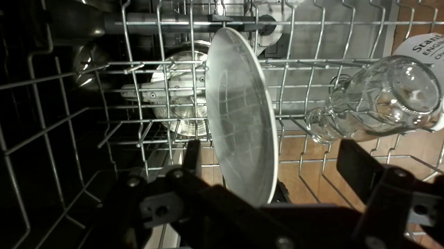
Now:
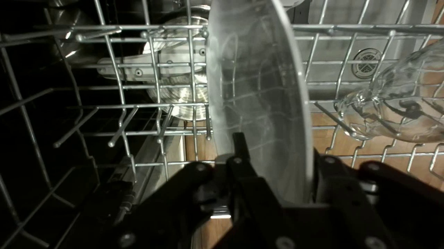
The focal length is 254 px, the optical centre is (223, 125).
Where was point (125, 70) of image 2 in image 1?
[142, 93]
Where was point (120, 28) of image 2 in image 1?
[143, 63]
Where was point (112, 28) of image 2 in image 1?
[137, 64]
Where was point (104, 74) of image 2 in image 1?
[126, 97]
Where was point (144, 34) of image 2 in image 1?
[161, 67]
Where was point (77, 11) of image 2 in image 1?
[94, 46]
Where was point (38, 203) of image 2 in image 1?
[75, 196]
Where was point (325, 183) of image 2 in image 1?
on the gripper
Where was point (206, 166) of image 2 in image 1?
on the gripper
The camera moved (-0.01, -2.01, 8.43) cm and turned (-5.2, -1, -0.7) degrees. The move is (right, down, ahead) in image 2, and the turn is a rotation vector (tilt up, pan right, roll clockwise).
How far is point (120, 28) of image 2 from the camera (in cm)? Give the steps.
Match in image 1: (143, 63)
Lens distortion: small
Without the rotation = (143, 63) rotated by (5.2, 1, 0.7) degrees = (147, 37)
Shift in x = 147 - 120 = 27 px
Pixels from centre = 147 - 223 = -76 px
Depth = (focal length · move right - pixels from centre · move ahead) / shift = (254 · (-0.01) - (-76) · 8.43) / 27 = (-2.54 - (-640.68)) / 27 = 638.14 / 27 = 23.6 cm
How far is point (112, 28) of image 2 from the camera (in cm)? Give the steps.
Match in image 1: (137, 64)
Lens distortion: small
Without the rotation = (137, 64) rotated by (5.2, 1, 0.7) degrees = (141, 38)
Shift in x = 141 - 112 = 29 px
Pixels from centre = 141 - 223 = -82 px
Depth = (focal length · move right - pixels from centre · move ahead) / shift = (254 · (-0.01) - (-82) · 8.43) / 29 = (-2.54 - (-691.26)) / 29 = 688.72 / 29 = 23.7 cm
